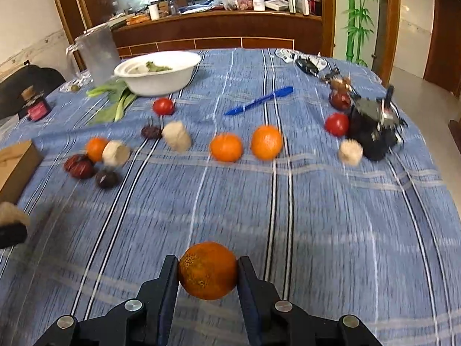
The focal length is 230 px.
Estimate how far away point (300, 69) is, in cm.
36.3
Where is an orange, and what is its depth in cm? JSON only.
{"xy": [207, 269], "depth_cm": 10.4}
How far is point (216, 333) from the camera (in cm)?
13.6
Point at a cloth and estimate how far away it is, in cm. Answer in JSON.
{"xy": [320, 224], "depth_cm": 17.4}
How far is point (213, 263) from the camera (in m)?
0.106
